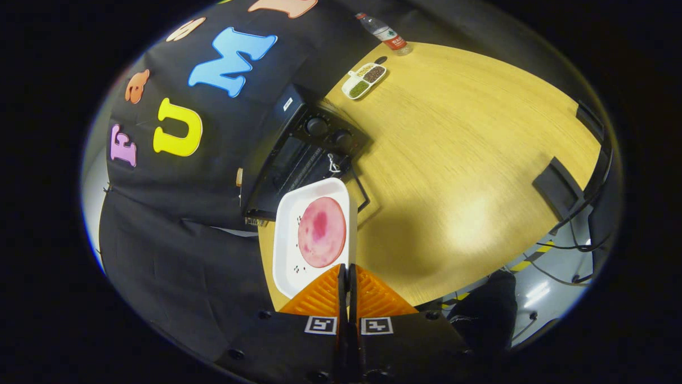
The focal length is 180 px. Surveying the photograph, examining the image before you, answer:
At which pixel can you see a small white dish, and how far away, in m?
[364, 80], 0.462 m

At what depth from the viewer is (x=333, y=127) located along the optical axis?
1.023 feet

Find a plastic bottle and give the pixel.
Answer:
[385, 33]

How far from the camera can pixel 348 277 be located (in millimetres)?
123

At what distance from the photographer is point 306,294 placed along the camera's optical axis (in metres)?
0.095

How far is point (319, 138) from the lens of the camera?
31.4cm

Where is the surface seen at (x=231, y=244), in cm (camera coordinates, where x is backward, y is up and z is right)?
(-72.8, -29.1, -53.8)

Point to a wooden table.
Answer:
(455, 154)

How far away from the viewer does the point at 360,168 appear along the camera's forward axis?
1.392 feet

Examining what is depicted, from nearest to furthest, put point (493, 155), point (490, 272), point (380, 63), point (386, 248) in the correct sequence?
point (490, 272)
point (493, 155)
point (386, 248)
point (380, 63)

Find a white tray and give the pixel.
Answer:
(312, 233)

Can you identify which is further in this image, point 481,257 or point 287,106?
point 287,106

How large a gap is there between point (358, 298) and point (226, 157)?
0.885m

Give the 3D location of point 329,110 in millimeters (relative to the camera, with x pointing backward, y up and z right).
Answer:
(-309, 177, -24)

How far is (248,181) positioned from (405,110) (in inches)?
16.16

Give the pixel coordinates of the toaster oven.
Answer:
(303,150)

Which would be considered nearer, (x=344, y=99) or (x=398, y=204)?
(x=398, y=204)

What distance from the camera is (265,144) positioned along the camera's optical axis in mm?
356

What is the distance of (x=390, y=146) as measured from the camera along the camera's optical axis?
371 mm

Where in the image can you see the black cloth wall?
(173,255)

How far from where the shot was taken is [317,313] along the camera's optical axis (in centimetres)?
7.5

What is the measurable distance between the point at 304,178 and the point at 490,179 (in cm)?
39.9

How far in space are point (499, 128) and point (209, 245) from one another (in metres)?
1.083
